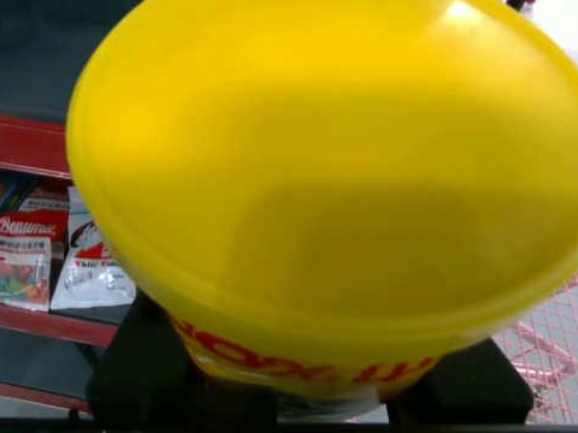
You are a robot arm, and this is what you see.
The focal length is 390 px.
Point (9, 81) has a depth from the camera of 29cm.
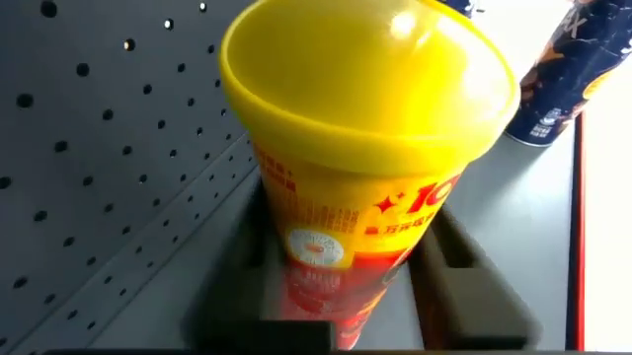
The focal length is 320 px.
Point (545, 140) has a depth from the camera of 36cm.
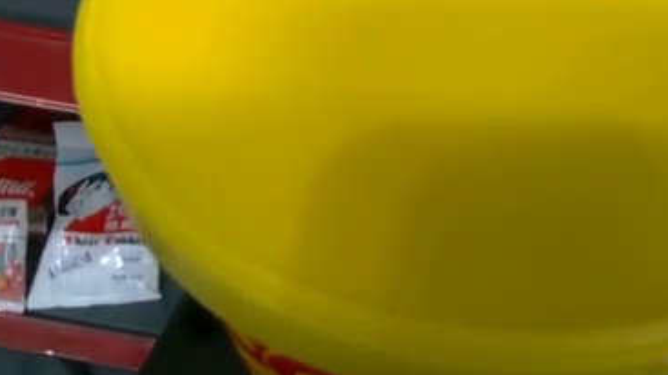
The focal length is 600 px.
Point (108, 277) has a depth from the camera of 64cm.
